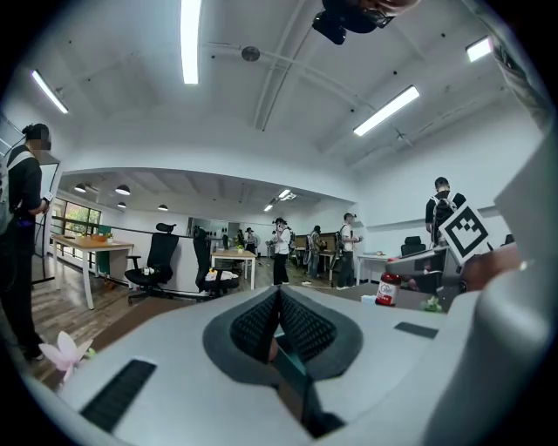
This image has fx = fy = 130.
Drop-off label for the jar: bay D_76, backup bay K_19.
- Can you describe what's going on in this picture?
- A wide-angle view past a gripper shows a bright office-like room with long ceiling lights, desks, black office chairs and several people standing around, some wearing backpacks.
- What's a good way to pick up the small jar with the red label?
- Grip it gently but firmly around its sides and keep it upright, as it may be made of glass.
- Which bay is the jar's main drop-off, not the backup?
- Bay D_76.
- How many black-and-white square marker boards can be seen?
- There is one black-and-white square marker board.
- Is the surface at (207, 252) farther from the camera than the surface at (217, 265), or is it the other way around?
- The surface at (217, 265)
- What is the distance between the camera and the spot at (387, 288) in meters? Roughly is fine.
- Roughly 0.2m
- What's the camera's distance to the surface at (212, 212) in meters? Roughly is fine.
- Roughly 4.9m
